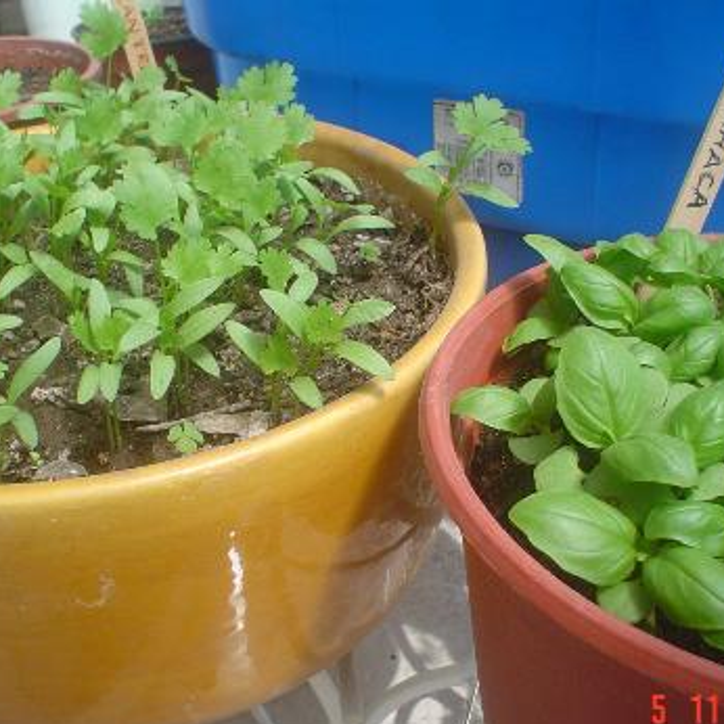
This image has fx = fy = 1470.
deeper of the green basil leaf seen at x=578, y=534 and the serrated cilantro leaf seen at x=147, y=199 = the serrated cilantro leaf
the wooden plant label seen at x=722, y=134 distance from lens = 48.7 cm
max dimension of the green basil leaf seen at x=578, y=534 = 3.5 cm
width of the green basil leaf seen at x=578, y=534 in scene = 2.0 cm
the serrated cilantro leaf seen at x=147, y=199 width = 2.5 cm
